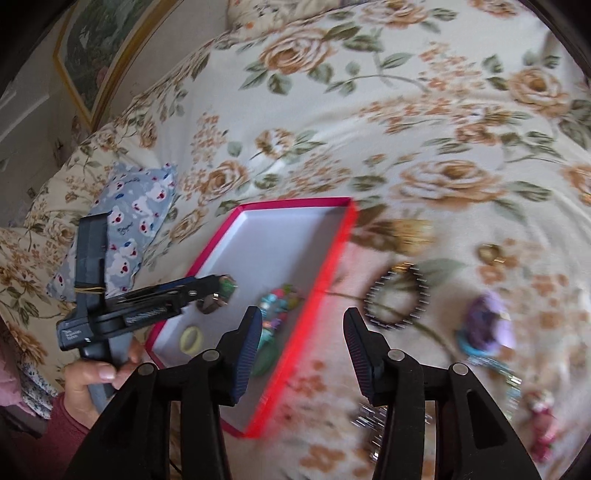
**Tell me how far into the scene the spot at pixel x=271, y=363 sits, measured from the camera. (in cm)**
19.8

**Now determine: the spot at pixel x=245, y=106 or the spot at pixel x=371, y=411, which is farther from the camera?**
spot at pixel x=245, y=106

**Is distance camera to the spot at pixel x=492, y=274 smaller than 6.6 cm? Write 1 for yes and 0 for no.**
0

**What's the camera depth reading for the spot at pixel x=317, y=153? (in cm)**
46.1

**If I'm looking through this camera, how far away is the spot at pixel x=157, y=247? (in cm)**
61.2

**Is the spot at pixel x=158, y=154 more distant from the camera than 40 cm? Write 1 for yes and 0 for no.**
1

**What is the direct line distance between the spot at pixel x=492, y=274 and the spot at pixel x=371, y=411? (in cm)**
15.7

